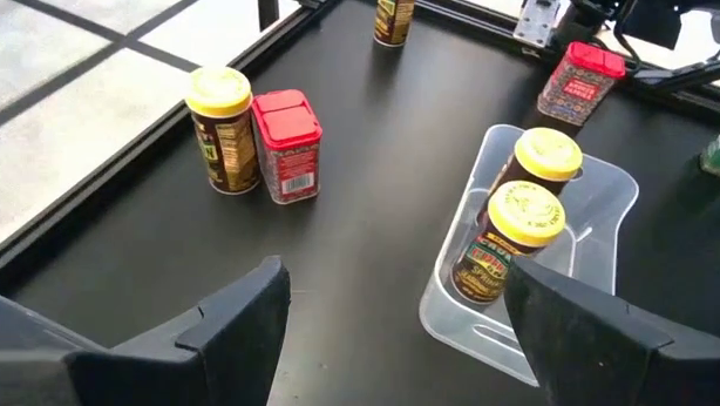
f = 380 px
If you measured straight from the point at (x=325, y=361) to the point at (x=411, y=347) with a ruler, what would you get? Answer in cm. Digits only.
6.9
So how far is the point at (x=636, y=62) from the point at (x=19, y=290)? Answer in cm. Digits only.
79.2
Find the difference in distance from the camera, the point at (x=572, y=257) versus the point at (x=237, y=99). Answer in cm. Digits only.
7.8
